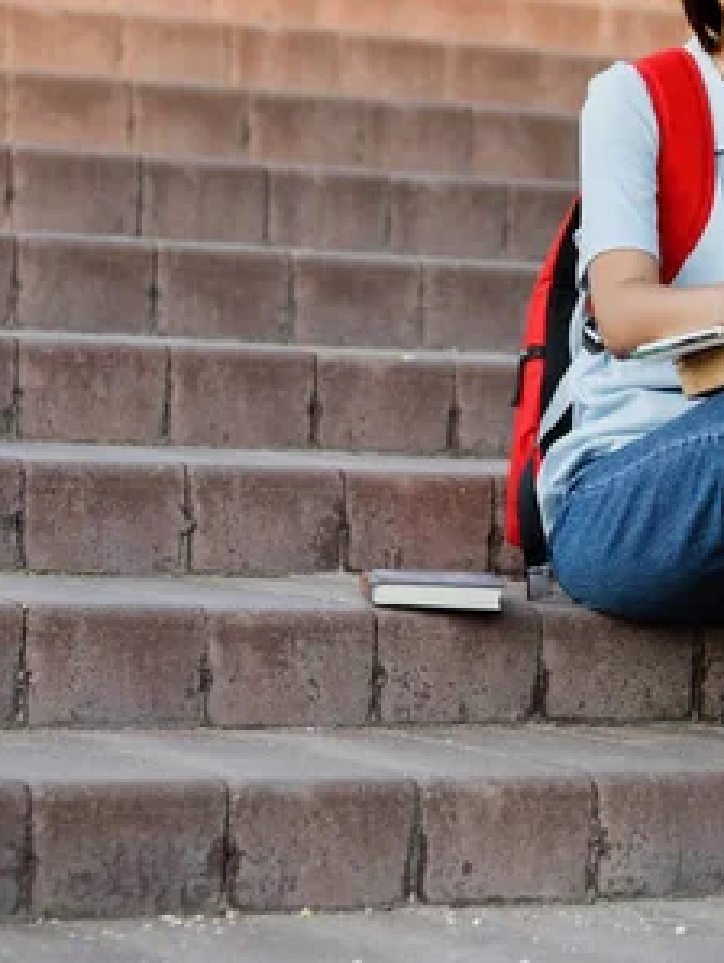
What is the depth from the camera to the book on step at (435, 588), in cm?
475.4
